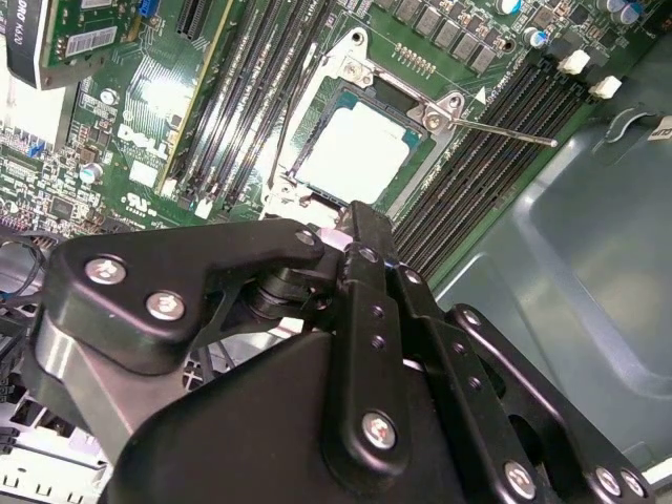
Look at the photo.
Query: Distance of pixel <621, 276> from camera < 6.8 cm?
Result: No.
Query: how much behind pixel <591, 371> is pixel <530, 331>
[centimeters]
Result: Around 3 cm.
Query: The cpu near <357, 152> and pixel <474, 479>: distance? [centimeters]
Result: Around 17 cm.
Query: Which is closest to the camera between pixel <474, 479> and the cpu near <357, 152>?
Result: Pixel <474, 479>.
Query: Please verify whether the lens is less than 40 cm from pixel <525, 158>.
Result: Yes.
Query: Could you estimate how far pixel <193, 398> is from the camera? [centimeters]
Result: Around 6 cm.
